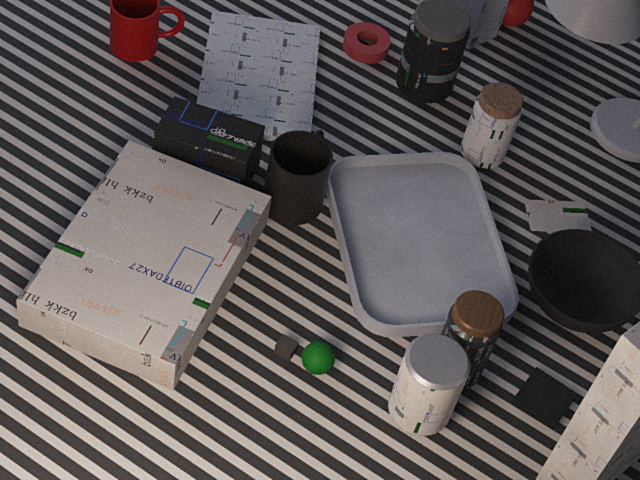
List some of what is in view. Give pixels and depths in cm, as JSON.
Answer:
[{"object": "can", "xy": [428, 384], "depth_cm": 132.3}, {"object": "book", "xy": [261, 71], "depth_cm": 172.8}]

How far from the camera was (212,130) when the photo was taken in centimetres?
155.5

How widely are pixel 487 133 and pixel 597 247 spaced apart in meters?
0.21

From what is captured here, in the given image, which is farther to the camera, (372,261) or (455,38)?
(455,38)

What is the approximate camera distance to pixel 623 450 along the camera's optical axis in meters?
1.29

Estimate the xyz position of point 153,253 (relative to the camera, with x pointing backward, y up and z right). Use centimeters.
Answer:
(-144.8, -1.6, -19.8)

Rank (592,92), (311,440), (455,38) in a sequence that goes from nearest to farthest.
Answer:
(311,440) → (455,38) → (592,92)

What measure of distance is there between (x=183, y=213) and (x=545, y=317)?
18.65 inches

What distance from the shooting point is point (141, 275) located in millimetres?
1426

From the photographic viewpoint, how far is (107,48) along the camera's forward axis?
5.667ft

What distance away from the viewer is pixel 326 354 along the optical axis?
1413mm

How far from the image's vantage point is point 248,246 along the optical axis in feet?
4.94

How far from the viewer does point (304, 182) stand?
59.40 inches

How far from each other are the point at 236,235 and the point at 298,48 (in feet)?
1.32

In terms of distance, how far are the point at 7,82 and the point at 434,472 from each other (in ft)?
2.58

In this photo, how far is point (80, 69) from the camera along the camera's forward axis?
1694mm

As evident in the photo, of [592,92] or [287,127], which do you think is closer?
[287,127]

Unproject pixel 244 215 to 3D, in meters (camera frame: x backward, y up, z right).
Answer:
(-1.503, 0.030, -0.093)
